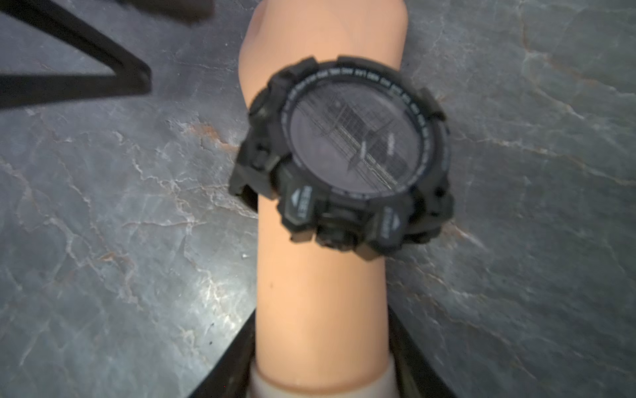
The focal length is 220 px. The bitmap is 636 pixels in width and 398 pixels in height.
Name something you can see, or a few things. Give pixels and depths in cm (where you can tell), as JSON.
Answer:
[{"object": "table", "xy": [103, 224], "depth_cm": 13.5}, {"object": "forearm", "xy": [320, 282]}]

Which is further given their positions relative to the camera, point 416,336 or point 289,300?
point 416,336

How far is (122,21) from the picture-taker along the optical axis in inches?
7.24

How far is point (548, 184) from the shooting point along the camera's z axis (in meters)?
0.103

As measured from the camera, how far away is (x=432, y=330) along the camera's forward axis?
0.313 ft

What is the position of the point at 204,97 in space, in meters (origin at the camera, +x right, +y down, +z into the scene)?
(-0.077, -0.060, 0.149)

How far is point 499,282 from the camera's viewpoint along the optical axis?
0.096 meters

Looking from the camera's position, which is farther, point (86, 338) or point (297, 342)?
point (86, 338)

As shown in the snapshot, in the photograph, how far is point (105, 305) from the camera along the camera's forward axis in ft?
0.398

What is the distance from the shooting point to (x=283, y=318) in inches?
2.67

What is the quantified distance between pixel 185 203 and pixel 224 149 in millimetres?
37

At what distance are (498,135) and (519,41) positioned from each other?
0.058 m

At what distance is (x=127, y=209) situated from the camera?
135 mm

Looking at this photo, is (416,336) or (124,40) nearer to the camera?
(416,336)

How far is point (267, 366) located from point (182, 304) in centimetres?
7.7

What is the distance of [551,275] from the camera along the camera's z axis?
94 millimetres

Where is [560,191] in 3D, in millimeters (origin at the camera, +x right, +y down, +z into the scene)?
(111, -1, 102)

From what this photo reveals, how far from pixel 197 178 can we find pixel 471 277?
0.494 feet
